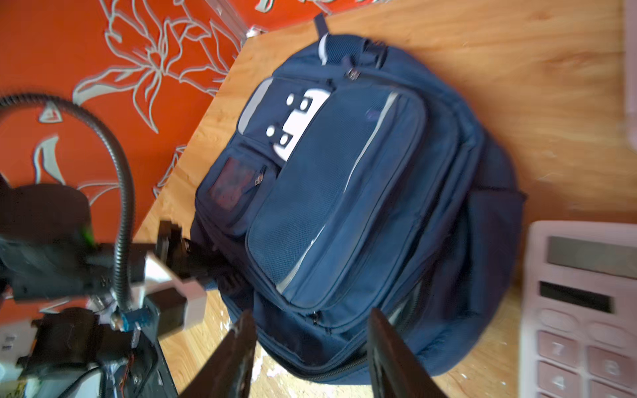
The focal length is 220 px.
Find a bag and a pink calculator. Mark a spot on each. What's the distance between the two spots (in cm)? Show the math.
Bag: at (359, 202), depth: about 19.9 cm
Pink calculator: at (574, 259), depth: about 15.1 cm
Gap in the image plane: about 13.9 cm
Depth gap = 19.9 - 15.1 = 4.8 cm
Total distance = sqrt(gap in the image plane^2 + depth gap^2) = sqrt(13.9^2 + 4.8^2) = 14.7 cm
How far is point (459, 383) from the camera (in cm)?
17.9
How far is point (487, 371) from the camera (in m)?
0.173
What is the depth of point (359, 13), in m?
0.443
